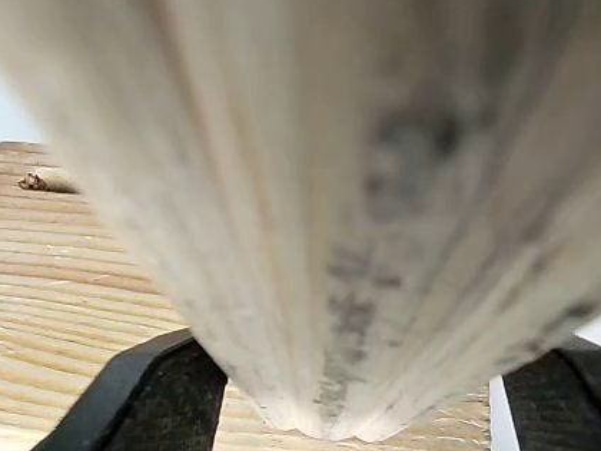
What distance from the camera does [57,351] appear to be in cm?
13.7

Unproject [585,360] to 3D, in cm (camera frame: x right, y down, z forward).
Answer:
(4.5, 2.1, 6.1)

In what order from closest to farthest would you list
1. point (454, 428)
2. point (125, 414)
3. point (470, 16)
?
point (470, 16), point (125, 414), point (454, 428)

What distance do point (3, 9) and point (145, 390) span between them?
1.84 inches

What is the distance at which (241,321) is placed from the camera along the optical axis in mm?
69

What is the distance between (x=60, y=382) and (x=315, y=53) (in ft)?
0.421

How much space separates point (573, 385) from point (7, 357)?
0.152 meters

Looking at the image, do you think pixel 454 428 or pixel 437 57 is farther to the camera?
pixel 454 428

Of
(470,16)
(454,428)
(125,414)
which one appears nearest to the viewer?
(470,16)

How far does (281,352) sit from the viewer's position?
2.84 inches

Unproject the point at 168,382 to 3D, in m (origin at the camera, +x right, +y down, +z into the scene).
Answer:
(-0.021, 0.025, 0.069)

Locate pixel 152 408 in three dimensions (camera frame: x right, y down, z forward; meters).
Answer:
(-0.022, 0.027, 0.064)

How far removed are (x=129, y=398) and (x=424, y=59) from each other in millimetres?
57

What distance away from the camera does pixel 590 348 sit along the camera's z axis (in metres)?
0.064

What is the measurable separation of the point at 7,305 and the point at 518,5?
165 mm

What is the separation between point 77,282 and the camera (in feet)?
0.508

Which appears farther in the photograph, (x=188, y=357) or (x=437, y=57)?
(x=188, y=357)

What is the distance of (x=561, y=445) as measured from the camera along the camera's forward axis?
0.060m

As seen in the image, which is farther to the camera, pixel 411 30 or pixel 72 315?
pixel 72 315

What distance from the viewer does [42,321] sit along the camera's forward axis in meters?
0.145

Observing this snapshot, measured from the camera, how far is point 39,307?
5.86 inches

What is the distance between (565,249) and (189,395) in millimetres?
63

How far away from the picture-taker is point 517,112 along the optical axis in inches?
1.55
